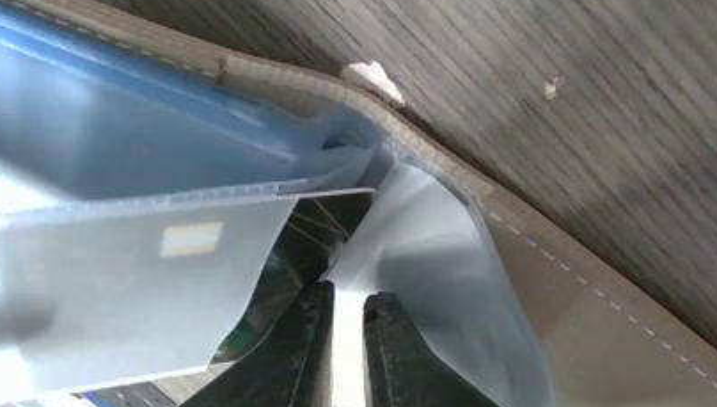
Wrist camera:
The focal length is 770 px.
The spot at (288, 143) sits 111 millimetres from the camera.
The spot at (384, 93) sits 112 millimetres from the camera.
The spot at (57, 194) sits 136 millimetres from the camera.
The spot at (476, 189) sits 110 millimetres from the camera.
The spot at (249, 383) sits 96 millimetres from the camera.
